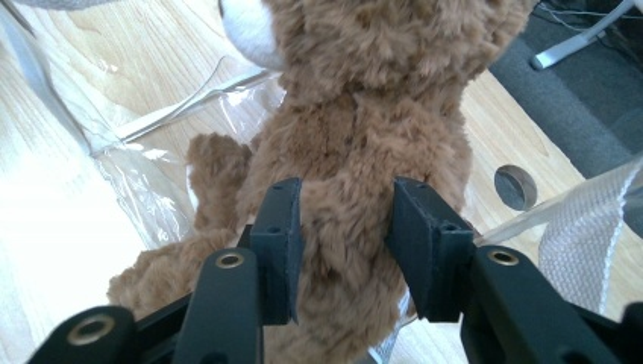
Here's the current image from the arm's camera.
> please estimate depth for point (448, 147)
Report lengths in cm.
11 cm
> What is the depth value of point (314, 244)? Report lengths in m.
0.09 m
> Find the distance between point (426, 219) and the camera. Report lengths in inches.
3 in
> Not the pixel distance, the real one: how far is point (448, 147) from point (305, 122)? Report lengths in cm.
6 cm
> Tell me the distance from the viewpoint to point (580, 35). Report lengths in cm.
146 cm
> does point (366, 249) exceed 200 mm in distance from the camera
no
